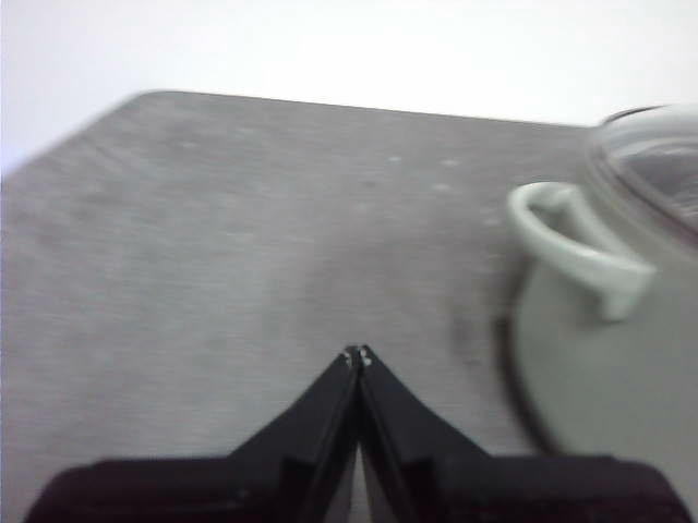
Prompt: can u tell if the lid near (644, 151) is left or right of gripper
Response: right

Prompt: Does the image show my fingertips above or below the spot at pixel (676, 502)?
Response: above

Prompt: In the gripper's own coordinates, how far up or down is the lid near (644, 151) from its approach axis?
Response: up by 3.2 centimetres

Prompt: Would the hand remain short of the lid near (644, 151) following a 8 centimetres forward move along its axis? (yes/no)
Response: yes

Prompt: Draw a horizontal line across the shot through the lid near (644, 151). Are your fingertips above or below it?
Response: below

